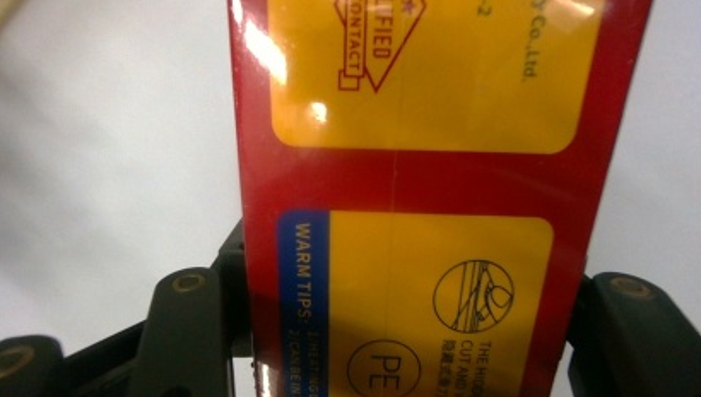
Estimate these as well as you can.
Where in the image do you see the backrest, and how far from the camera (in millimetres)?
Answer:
I don't see the backrest anywhere in the frame.
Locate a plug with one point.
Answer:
I can't find the plug in this picture.
Identify the one closer to the camera: the point at (298, 207) or the point at (216, 213). Reply in plain English.
Answer:
The point at (298, 207), I think.
Estimate the distance from the camera to the point at (506, 367). Roughly is fine. Reply in plain English.
Answer:
Close to 75 mm.
depth of the box at (412, 166)
Roughly is fine. Reply in plain English.
Answer:
Roughly 62 mm from the viewpoint.
